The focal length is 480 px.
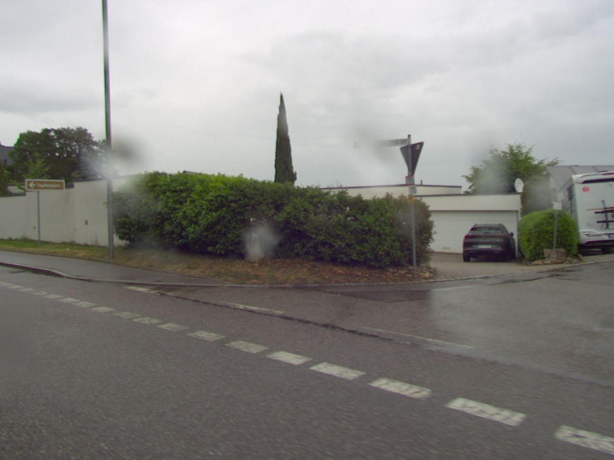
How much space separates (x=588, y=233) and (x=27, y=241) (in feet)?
79.6

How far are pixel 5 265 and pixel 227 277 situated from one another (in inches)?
349

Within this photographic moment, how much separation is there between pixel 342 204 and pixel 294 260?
5.54ft

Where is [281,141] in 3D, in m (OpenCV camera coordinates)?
(-1.58, -5.46, 30.64)

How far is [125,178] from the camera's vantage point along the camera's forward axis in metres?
17.7

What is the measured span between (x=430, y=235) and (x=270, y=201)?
154 inches

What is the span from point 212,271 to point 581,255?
10.4 m

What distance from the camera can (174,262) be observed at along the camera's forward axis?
1245cm

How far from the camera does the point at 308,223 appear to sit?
35.3ft

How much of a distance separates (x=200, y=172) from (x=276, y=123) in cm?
1747

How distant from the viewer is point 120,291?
15.3 metres

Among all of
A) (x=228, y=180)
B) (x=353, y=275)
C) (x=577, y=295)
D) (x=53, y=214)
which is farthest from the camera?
(x=53, y=214)

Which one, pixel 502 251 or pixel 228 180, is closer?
pixel 228 180

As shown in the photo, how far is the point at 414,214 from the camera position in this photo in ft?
36.5

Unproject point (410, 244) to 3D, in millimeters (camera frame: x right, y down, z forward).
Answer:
(2323, 313, 10949)

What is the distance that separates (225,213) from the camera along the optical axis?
11682 mm

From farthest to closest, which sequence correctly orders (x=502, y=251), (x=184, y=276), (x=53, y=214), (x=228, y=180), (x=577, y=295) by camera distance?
(x=53, y=214) > (x=502, y=251) > (x=228, y=180) > (x=184, y=276) > (x=577, y=295)

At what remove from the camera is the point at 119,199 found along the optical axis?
15340 millimetres

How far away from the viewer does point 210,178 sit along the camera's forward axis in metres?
13.1

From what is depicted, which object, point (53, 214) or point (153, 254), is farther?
point (53, 214)

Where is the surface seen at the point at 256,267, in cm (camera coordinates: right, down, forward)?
(-117, 82, 1121)

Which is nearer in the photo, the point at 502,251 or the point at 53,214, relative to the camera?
the point at 502,251

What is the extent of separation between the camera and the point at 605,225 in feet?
54.4
